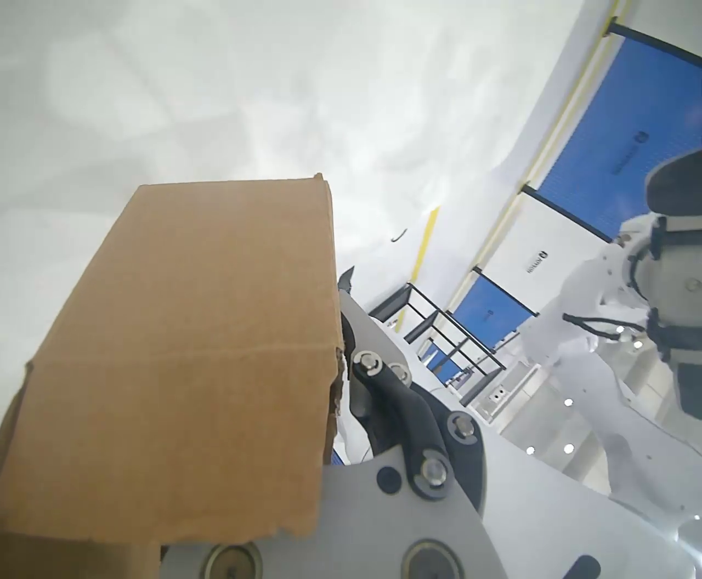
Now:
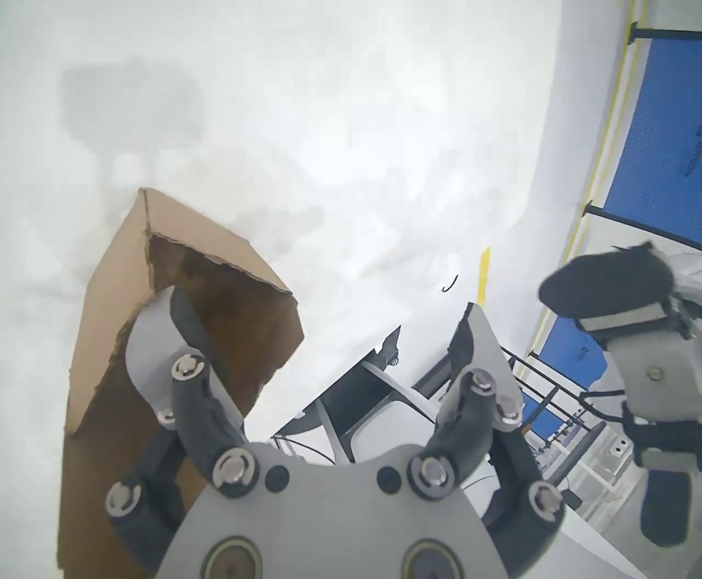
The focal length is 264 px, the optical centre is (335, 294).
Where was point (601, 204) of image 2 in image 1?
[536, 186]
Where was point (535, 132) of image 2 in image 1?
[544, 71]
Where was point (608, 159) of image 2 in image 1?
[553, 146]
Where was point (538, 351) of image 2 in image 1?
[453, 310]
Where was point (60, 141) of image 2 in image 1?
out of view
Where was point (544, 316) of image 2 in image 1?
[462, 283]
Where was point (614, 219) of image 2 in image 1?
[544, 201]
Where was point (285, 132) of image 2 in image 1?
out of view
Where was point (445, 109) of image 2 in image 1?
out of view
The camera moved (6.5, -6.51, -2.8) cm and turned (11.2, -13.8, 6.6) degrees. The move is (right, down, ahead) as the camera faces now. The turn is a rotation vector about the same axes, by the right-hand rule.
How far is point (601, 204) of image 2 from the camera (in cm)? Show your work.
In image 1: (536, 186)
Lens distortion: too large to triangulate
Depth ≈ 246.4 cm
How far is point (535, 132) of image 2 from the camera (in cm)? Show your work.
In image 1: (544, 71)
Lens distortion: too large to triangulate
Depth ≈ 37.1 cm
